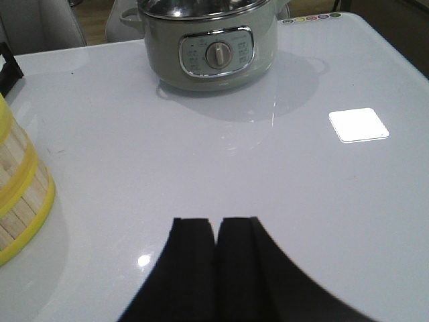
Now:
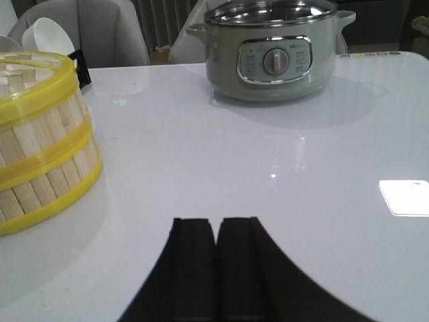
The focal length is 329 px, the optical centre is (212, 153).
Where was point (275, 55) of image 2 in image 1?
[217, 49]
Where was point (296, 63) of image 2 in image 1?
[239, 54]
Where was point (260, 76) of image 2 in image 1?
[205, 70]
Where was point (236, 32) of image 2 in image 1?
[174, 26]
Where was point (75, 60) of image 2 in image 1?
[1, 55]
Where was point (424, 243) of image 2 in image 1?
[359, 242]
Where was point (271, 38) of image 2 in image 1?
[211, 32]
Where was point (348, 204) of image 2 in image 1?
[295, 208]
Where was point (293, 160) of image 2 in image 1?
[244, 162]
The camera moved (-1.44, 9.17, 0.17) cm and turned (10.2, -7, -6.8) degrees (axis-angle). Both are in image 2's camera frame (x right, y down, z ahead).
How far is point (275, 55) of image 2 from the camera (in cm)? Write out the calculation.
Match in image 1: (217, 49)
Lens distortion: small
With the camera's turn undone = (217, 49) rotated by (-10.2, 7, 6.8) degrees = (265, 113)
Shift in y = 113 - 55 = 58 px
Pixels from centre = 113 - 153 = -40 px
Depth = (focal length × move down - pixels from centre × move ahead) / shift = (329 × 9.17 - (-40) × 0.17) / 58 = (3016.93 - (-6.8)) / 58 = 3023.73 / 58 = 52.1 cm
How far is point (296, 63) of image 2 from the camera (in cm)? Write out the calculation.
Match in image 1: (239, 54)
Lens distortion: small
With the camera's turn undone = (239, 54) rotated by (-10.2, 7, 6.8) degrees = (286, 120)
Shift in y = 120 - 63 = 57 px
Pixels from centre = 120 - 153 = -33 px
Depth = (focal length × move down - pixels from centre × move ahead) / shift = (329 × 9.17 - (-33) × 0.17) / 57 = (3016.93 - (-5.61)) / 57 = 3022.54 / 57 = 53.0 cm
